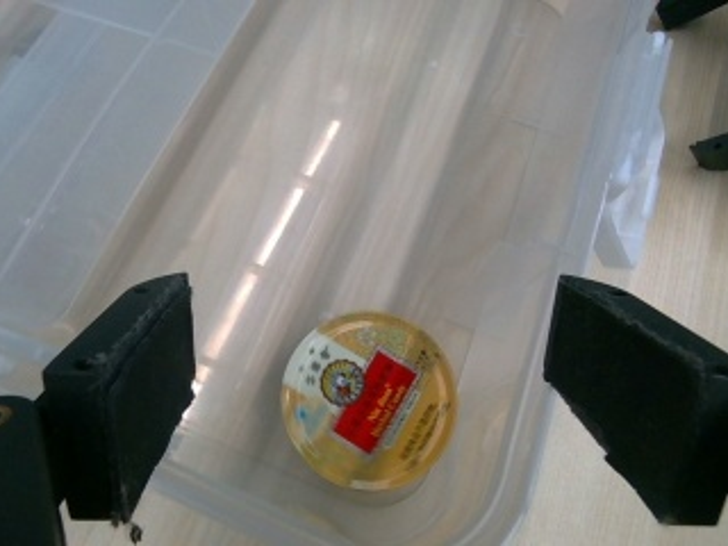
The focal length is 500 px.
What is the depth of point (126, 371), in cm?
6.9
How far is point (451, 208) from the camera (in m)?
0.258
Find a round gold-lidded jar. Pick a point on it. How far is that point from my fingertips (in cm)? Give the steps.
Where the fingertips would meet: pixel (369, 306), depth ≈ 11.4 cm
Round gold-lidded jar: pixel (369, 401), depth ≈ 21.0 cm
Forward = object depth − fingertip depth = 21.0 − 11.4 = 9.6 cm
Right of the fingertips ≈ 0.8 cm
Down from the fingertips ≈ 4.7 cm
Distance = √(forward² + right² + down²) = √(9.6² + 0.8² + 4.7²) = 10.7 cm
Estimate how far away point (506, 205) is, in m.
0.258
